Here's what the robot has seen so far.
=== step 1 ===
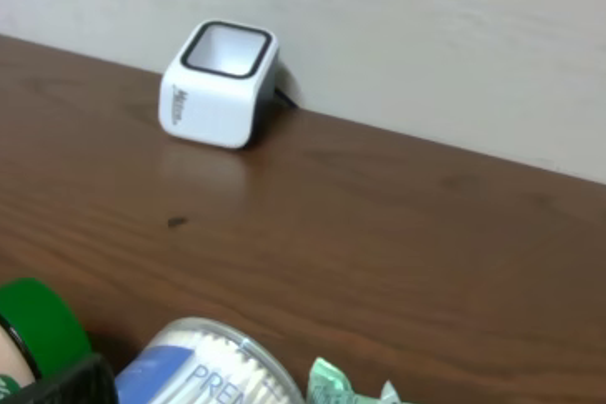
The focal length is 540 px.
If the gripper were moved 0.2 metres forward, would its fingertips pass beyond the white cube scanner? Nope.
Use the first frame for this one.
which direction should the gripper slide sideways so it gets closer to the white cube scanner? left
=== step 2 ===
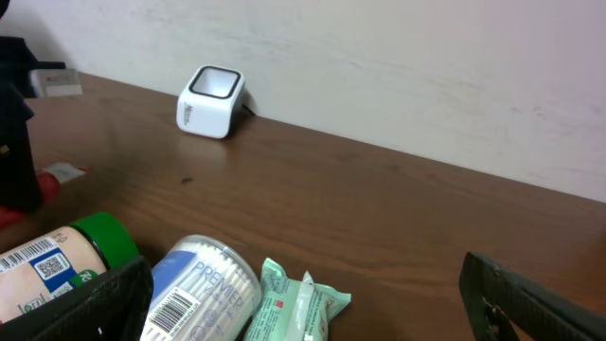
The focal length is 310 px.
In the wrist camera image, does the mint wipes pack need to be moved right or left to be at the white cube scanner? left
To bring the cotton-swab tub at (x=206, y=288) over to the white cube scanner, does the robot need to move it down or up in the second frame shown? up
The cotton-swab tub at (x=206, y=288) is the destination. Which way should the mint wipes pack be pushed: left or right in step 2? left
